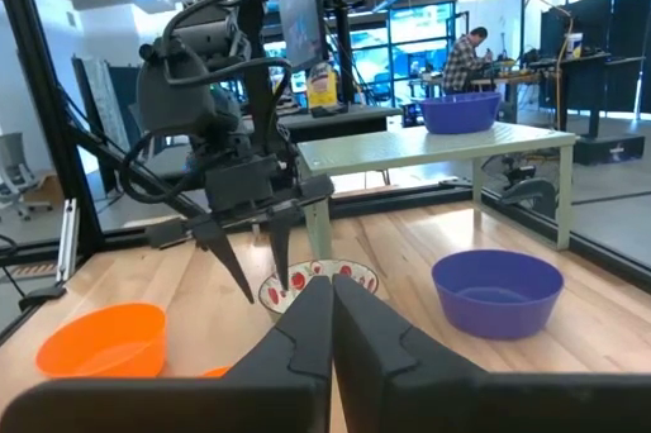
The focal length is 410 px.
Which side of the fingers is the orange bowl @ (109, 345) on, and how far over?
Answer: Left: 21cm
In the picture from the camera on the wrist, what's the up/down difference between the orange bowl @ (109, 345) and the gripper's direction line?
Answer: Down: 22cm
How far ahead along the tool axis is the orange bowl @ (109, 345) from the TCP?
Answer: About 27cm
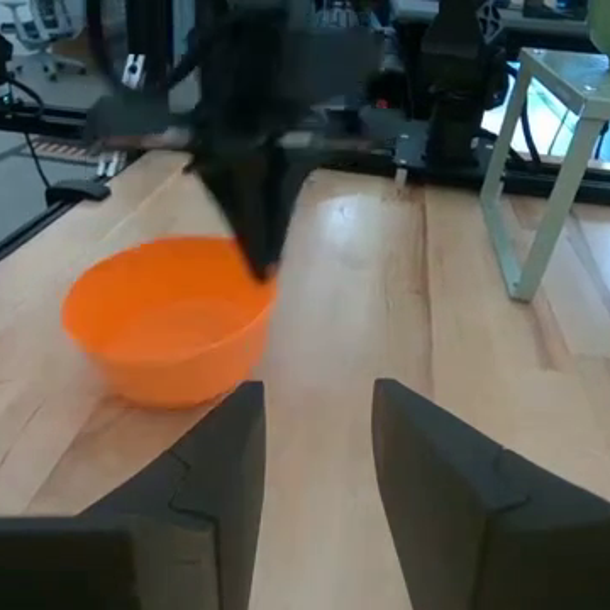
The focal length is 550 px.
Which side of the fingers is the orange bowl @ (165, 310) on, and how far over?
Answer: Left: 8cm
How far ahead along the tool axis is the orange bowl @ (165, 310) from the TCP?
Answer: About 26cm
